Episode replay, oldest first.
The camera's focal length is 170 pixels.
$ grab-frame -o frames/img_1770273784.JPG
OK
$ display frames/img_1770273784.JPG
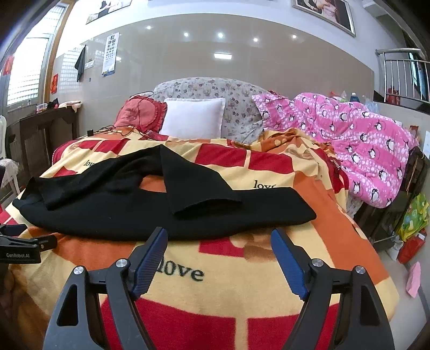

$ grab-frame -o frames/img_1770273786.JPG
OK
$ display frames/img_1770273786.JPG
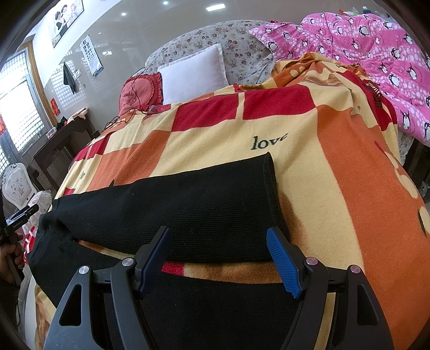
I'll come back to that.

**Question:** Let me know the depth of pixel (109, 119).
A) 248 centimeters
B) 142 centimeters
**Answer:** B) 142 centimeters

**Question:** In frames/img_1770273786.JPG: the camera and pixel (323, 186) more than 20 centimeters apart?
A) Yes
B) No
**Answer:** B) No

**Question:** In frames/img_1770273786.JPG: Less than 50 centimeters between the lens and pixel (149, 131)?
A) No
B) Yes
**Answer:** B) Yes

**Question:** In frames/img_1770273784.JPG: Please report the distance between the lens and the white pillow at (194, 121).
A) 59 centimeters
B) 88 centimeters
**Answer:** B) 88 centimeters

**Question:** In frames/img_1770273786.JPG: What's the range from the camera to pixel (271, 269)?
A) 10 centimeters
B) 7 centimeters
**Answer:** A) 10 centimeters

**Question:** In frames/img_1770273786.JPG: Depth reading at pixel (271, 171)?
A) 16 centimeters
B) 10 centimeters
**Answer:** A) 16 centimeters

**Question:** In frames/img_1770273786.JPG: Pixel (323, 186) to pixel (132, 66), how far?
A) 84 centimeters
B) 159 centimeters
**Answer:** B) 159 centimeters

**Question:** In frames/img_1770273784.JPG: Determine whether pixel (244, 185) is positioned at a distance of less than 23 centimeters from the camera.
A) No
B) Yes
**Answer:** A) No

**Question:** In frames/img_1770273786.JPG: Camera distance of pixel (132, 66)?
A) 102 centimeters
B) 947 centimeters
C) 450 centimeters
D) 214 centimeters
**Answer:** A) 102 centimeters

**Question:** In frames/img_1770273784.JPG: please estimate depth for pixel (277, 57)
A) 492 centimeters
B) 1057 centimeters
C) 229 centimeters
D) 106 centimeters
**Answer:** D) 106 centimeters

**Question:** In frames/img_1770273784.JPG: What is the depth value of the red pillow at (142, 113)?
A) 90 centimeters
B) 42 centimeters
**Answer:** A) 90 centimeters

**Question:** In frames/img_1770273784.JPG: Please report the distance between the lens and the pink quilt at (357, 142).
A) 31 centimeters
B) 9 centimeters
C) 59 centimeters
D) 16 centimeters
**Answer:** C) 59 centimeters

